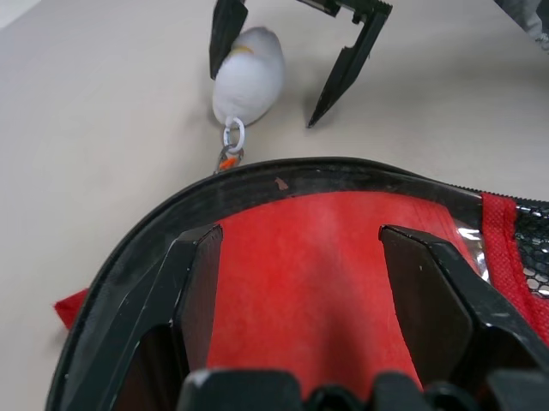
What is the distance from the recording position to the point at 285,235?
6.54 inches

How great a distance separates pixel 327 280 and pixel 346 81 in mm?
123

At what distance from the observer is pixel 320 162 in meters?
0.174

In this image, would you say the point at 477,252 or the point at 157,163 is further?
the point at 157,163

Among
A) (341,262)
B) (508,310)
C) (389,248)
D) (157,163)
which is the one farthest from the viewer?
(157,163)

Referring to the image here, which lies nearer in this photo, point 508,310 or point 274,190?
point 508,310

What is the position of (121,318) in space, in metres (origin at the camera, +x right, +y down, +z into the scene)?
(-0.028, 0.020, 0.061)

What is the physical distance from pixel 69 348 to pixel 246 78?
170 millimetres

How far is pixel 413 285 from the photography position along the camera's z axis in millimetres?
80

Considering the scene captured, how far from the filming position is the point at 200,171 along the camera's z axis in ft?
0.643

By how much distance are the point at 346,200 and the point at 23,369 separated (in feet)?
0.514

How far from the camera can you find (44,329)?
0.464ft

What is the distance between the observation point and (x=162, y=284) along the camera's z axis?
0.066 metres

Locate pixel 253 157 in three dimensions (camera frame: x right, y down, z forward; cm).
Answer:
(-1.4, -3.0, 20.8)

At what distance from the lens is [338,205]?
172mm

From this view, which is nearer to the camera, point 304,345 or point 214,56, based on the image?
point 304,345

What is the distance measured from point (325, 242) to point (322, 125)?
9.1 centimetres

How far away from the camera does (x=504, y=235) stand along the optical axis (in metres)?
0.147

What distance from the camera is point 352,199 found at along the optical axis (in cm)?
17.3

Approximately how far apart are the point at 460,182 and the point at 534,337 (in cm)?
13.5

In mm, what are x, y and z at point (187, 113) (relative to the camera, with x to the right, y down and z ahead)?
(-62, -66, 237)

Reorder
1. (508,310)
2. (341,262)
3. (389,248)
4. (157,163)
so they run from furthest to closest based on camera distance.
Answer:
(157,163) > (341,262) > (389,248) > (508,310)
